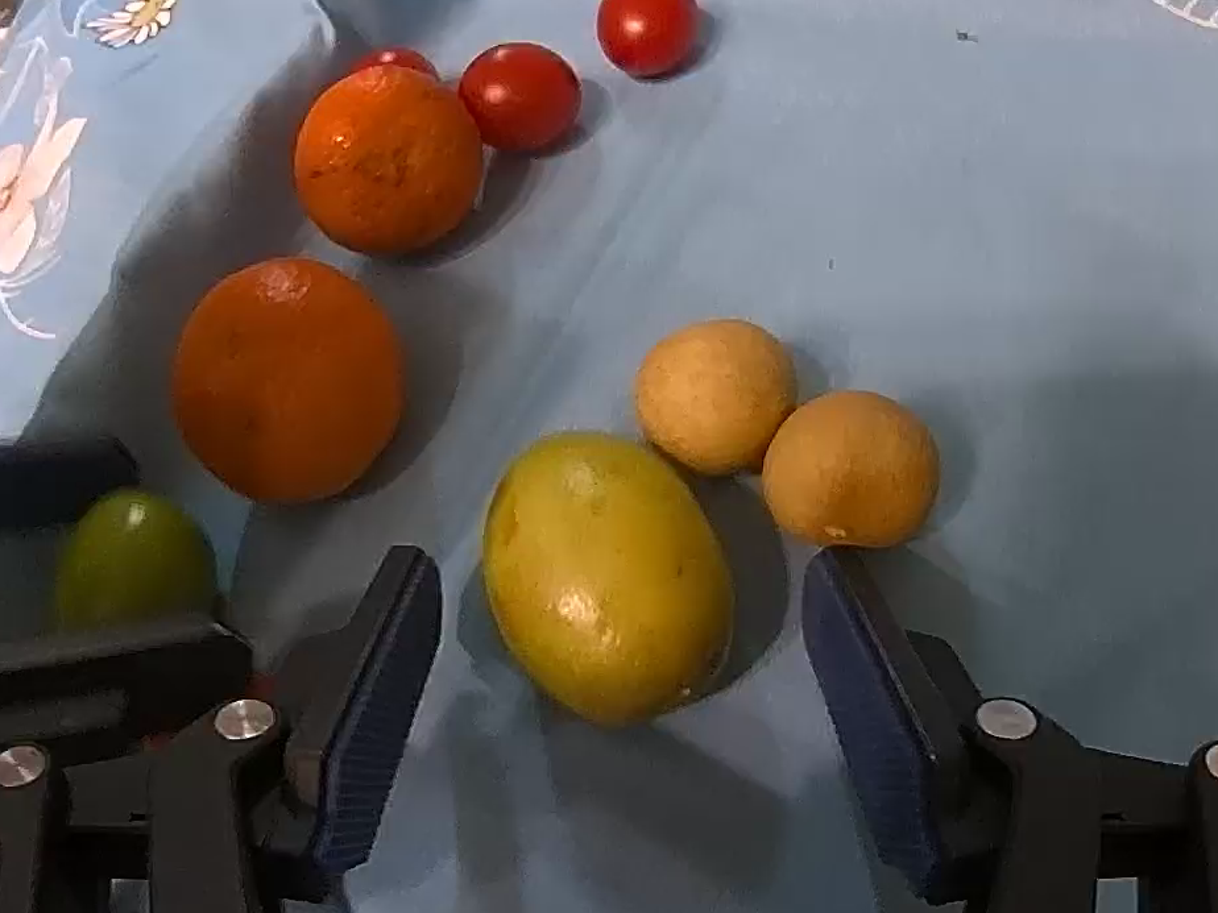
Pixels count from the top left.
> Which half of the frame is the worse place to drop a tool that must not touch the green fruit at (137, 557), left or right?
left
> Which side of the green fruit at (137, 557) is the inner side, facing the yellow-green fruit at (607, 569), in the image, right or left?
right
